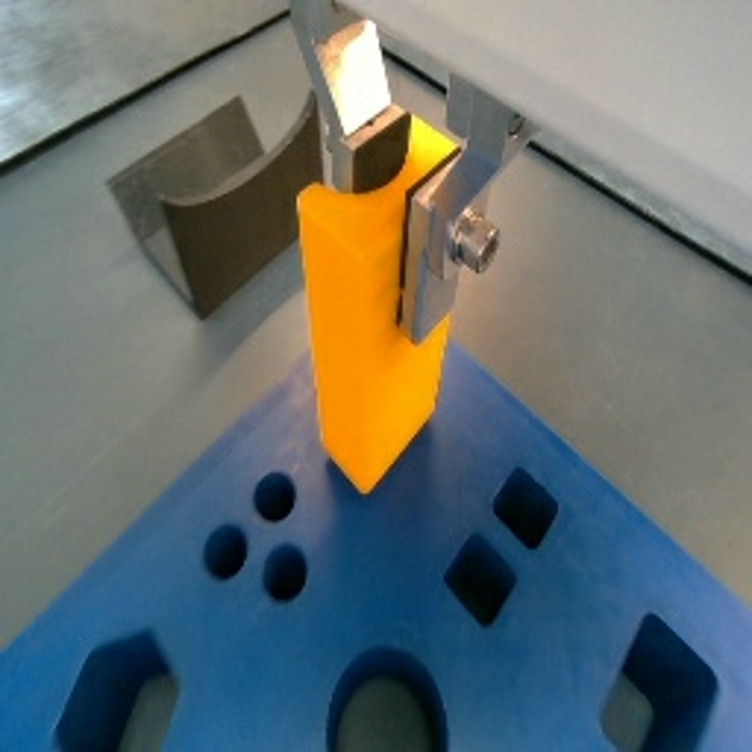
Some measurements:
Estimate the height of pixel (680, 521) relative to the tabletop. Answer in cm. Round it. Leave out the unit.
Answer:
0
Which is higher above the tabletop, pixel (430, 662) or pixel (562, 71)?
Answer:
pixel (562, 71)
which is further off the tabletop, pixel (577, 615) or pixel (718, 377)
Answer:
pixel (577, 615)
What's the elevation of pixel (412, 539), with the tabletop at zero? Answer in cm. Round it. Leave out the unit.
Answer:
5
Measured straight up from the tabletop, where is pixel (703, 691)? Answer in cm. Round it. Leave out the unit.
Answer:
4
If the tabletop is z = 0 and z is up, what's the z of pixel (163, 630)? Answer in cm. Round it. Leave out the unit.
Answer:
5
